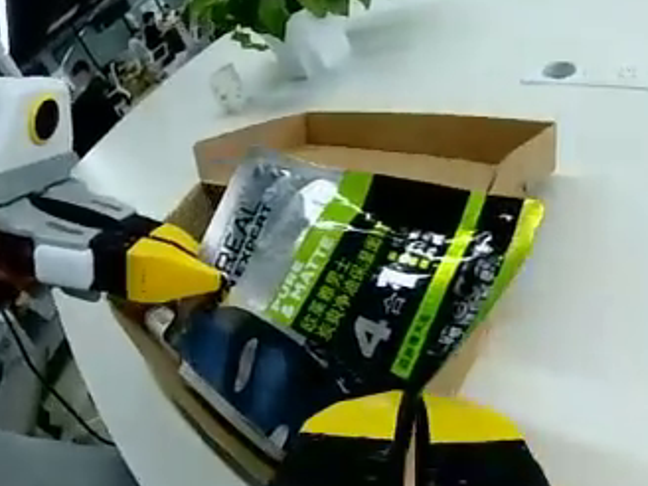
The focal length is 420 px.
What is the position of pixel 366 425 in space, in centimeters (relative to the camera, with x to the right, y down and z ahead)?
(0.8, 4.2, 9.0)

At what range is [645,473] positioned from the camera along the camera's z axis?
14.6cm

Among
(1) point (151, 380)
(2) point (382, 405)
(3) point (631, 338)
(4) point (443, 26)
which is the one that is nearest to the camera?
(2) point (382, 405)

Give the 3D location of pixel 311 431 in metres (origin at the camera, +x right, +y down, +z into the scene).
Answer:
(-0.004, 0.042, 0.087)

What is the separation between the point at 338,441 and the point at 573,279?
229 mm

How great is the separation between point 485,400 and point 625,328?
9.8 centimetres

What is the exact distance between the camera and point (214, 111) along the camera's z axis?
89.0 centimetres

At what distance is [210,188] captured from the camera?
400 mm

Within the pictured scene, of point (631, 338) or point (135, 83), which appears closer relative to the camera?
point (631, 338)

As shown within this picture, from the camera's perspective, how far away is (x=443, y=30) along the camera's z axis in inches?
24.69

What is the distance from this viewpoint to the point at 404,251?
0.15m

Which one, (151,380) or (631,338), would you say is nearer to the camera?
(631,338)

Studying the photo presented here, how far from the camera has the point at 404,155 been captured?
1.270ft

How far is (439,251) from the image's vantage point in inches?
5.57

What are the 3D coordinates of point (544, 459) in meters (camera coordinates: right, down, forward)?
(0.113, 0.124, 0.184)

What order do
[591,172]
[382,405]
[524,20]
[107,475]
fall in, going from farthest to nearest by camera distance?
[524,20], [107,475], [591,172], [382,405]

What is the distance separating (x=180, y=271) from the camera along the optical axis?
0.20 metres

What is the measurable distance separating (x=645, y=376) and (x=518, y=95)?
0.34m

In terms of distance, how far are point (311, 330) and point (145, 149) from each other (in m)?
0.97

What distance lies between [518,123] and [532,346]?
0.582 ft

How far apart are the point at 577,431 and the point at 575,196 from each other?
187 mm

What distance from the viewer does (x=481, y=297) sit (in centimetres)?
12.7

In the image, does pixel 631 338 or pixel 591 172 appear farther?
pixel 591 172
